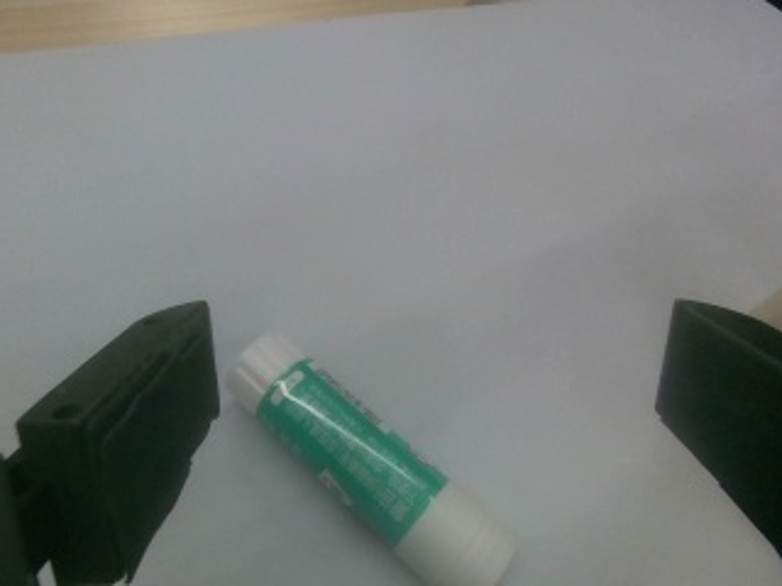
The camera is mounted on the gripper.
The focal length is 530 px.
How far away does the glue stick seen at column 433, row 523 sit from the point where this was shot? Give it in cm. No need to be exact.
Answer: 14 centimeters
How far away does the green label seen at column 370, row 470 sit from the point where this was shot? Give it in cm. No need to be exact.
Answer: 15 centimeters
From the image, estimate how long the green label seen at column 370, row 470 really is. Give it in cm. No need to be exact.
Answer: 6 centimeters
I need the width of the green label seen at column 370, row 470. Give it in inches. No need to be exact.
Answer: 1 inch
